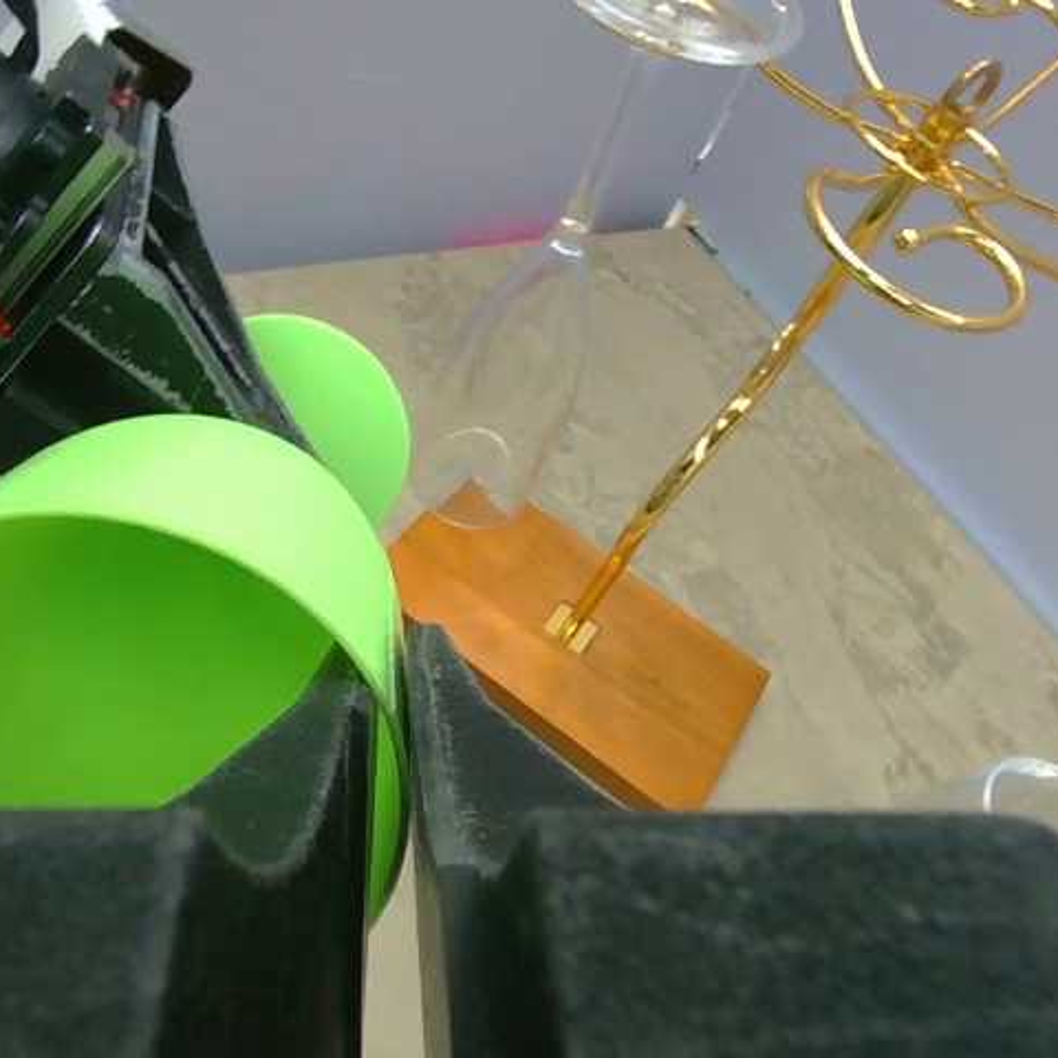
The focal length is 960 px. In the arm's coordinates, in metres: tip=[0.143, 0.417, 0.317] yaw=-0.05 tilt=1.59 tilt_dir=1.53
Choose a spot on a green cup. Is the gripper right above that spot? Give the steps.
Green cup: pixel (89, 633)
Spot straight below the gripper: (391, 642)
Offset right in the picture ≈ -0.047 m
Offset up in the picture ≈ 0.008 m
Picture right, in the arm's axes = (cos(yaw), sin(yaw)) = (cos(-0.05), sin(-0.05)) = (0.999, -0.050)
Picture up, in the arm's axes = (-sin(yaw), cos(yaw)) = (0.050, 0.999)
Move = offset right · picture right + offset up · picture up = -0.047 · (0.999, -0.050) + 0.008 · (0.050, 0.999) = (-0.047, 0.010) m
Goal = tip + move = (0.143, 0.417) + (-0.047, 0.010) = (0.096, 0.427) m
Distance to move = √((-0.047)² + 0.010²) = 0.048 m
Lined up (within 0.02 m)? 0.048 ≥ 0.02, so no
